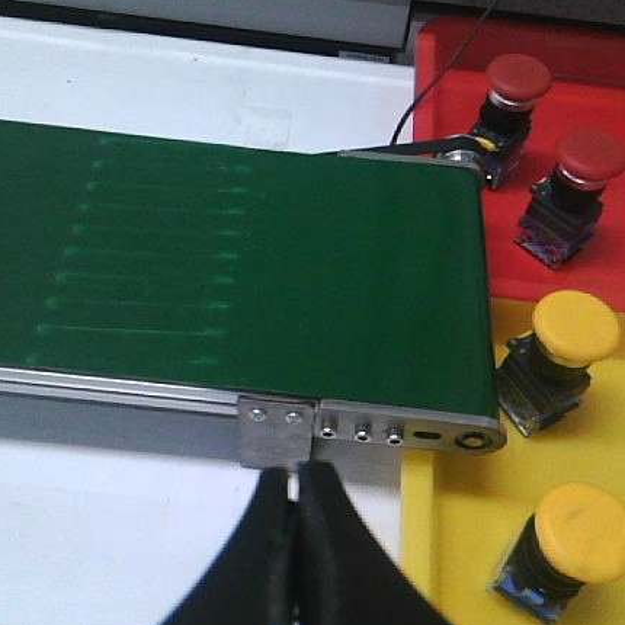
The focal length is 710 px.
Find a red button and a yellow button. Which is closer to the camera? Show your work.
Red button: at (521, 77), depth ≈ 41.6 cm
Yellow button: at (585, 531), depth ≈ 26.9 cm
Compare the depths: 26.9 < 41.6
Closer to the camera: yellow button
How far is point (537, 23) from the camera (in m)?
0.50
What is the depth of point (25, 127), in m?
0.38
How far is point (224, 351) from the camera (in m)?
0.31
